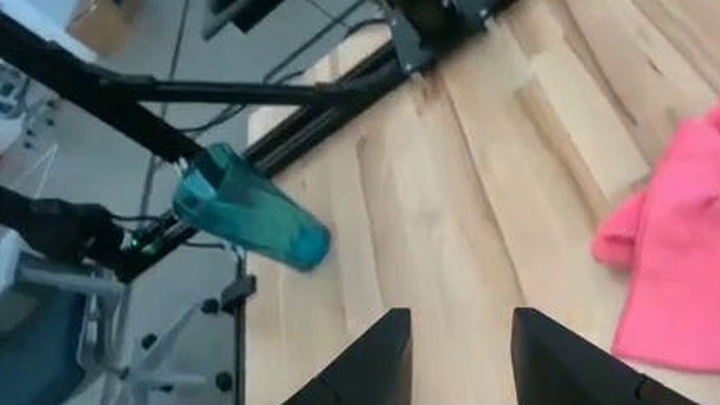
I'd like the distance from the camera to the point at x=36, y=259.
approx. 1627 mm
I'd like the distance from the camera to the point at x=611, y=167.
approx. 447 mm
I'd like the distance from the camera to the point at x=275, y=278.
approx. 671 mm
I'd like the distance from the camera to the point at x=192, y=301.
approx. 2299 mm
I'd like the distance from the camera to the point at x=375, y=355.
approx. 81 mm
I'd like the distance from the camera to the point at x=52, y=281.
approx. 1668 mm
